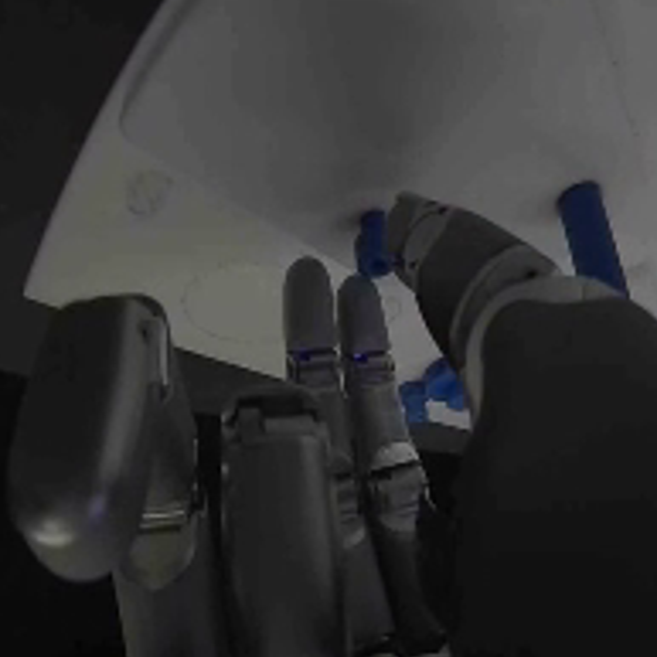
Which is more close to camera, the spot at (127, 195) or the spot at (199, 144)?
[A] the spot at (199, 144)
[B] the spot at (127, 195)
A
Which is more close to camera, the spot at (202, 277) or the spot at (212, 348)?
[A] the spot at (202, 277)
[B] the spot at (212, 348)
A
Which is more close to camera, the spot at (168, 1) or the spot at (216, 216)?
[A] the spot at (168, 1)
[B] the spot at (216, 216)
A
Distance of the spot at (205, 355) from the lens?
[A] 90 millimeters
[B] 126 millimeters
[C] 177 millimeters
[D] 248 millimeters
D
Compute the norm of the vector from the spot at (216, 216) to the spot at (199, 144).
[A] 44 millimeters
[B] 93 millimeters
A
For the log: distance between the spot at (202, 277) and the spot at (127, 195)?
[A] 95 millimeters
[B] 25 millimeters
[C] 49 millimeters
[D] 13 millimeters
C
